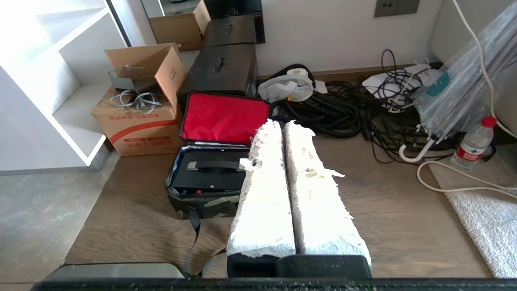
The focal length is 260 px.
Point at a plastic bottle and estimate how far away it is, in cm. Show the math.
Location: (478, 138)
Opposite edges: (457, 169), (493, 117)
Span in pixels = √((493 - 457)² + (169 - 117)²) = 63 px
Physical span ≈ 20.1 cm
Distance = focal length · physical span / span in pixels = 260 · 20.1 / 63 = 83.0 cm
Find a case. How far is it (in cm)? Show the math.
Location: (225, 117)
Opposite edges: (198, 216), (231, 95)
Span in pixels = √((231 - 198)² + (216 - 95)²) = 125 px
Physical span ≈ 41.6 cm
Distance = focal length · physical span / span in pixels = 260 · 41.6 / 125 = 86.5 cm
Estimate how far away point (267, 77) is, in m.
1.316
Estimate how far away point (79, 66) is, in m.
1.258
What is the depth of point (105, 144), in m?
1.109
